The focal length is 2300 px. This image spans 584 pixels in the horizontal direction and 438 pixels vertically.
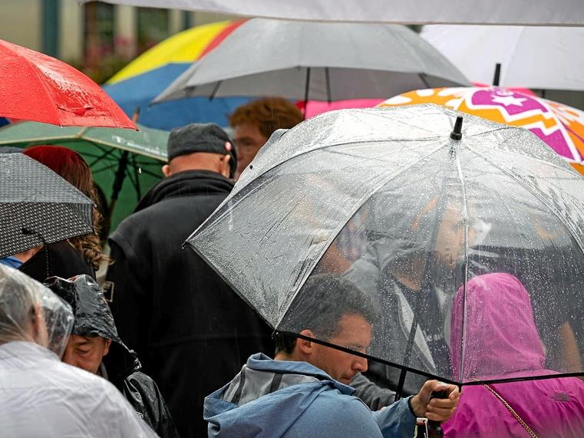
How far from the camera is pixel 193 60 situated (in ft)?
65.5

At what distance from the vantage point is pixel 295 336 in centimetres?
743

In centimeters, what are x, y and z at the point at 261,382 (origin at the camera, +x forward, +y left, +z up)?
(761, 10, -54)

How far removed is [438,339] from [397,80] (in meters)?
8.51

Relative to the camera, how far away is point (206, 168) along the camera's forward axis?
10.9m

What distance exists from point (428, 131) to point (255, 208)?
68 cm

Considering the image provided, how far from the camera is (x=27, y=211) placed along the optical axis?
8836 millimetres

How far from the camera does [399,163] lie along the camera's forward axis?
7.89 metres

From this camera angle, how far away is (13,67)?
9.23 meters

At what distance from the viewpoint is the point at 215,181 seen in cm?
1081

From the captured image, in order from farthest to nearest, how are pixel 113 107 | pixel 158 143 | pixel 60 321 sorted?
pixel 158 143
pixel 113 107
pixel 60 321

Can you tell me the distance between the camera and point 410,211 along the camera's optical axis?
764 centimetres

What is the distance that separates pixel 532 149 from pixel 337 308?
4.45 ft

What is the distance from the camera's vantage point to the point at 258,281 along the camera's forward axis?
7.86m

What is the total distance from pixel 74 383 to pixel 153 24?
35.1 meters

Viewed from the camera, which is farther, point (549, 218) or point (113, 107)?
point (113, 107)

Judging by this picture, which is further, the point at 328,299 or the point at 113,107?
the point at 113,107

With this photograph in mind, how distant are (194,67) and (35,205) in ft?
18.4

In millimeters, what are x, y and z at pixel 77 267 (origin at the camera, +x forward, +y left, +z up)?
(9300, 869, -196)

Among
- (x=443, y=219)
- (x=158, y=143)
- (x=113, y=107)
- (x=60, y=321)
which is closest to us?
(x=60, y=321)

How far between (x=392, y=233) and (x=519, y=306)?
478 millimetres

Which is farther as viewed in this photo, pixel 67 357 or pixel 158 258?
pixel 158 258

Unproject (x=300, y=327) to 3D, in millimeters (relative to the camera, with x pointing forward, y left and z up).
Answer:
(7452, -27, -350)
